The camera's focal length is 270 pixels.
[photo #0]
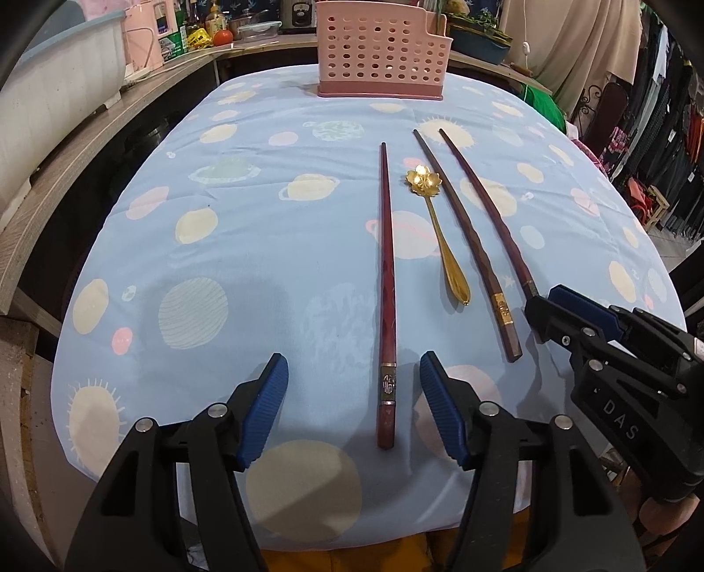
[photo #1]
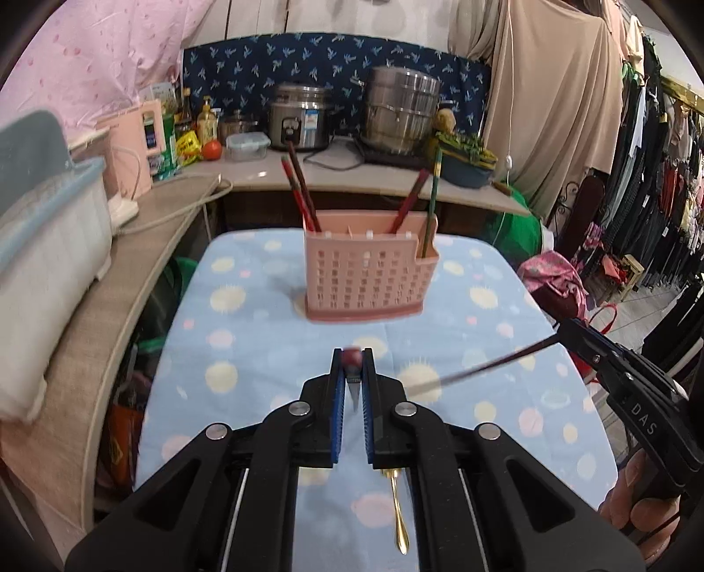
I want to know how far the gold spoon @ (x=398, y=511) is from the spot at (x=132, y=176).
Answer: 830 millimeters
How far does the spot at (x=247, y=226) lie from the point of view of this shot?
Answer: 863 millimeters
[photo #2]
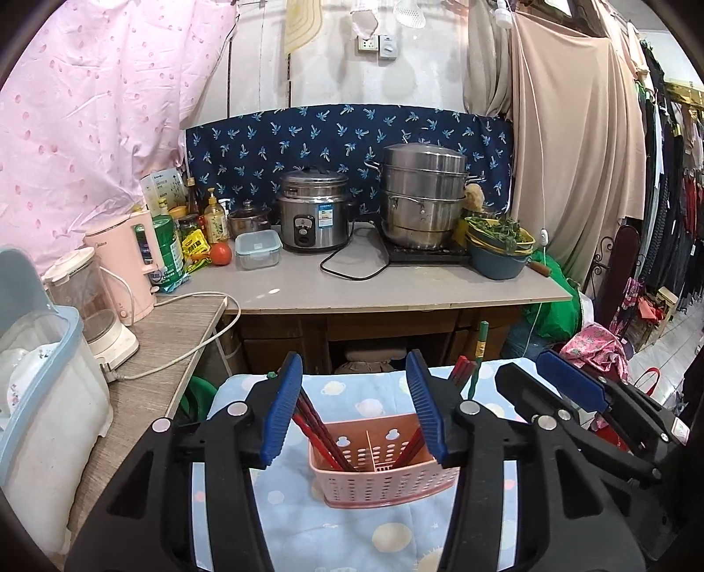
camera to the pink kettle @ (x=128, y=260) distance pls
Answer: 461 millimeters
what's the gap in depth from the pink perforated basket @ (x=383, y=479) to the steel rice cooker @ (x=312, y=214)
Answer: 602 millimeters
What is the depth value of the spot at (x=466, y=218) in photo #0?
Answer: 176 millimeters
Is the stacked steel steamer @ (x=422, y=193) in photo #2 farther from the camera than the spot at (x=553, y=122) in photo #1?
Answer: nope
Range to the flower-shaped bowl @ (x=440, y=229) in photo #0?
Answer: 174 millimeters
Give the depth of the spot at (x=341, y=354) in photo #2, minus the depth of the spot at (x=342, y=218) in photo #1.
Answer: 798 millimeters
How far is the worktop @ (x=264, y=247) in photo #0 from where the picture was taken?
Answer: 160 millimeters
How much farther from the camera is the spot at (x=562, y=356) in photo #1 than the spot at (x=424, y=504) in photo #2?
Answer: 106 millimeters
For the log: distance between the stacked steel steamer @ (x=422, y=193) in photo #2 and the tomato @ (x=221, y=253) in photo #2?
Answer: 653 millimeters
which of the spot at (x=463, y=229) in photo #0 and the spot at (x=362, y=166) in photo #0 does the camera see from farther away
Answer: the spot at (x=362, y=166) in photo #0
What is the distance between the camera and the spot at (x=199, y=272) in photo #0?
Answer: 149 millimeters
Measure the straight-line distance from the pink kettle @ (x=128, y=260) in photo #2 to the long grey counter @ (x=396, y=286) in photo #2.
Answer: 691 millimeters
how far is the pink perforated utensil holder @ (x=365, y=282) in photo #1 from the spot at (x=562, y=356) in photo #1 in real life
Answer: 395 millimeters
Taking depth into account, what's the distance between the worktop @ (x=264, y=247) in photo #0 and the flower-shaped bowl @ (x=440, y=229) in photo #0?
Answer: 115 millimeters
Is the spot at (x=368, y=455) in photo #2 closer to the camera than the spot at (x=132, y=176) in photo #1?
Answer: yep
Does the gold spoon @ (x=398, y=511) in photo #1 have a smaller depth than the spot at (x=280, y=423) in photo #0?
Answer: nope
